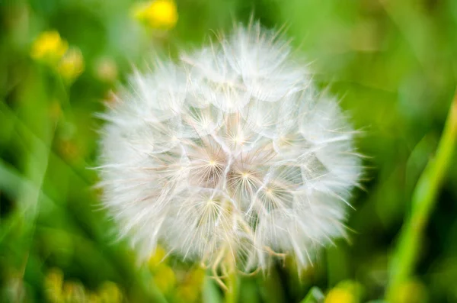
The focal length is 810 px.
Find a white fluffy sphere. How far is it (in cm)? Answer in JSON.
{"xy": [228, 155], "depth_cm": 20.3}
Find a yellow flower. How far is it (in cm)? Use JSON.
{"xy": [49, 47], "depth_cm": 26.7}
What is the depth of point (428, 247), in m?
0.260
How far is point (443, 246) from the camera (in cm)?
25.9
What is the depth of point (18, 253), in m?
0.246
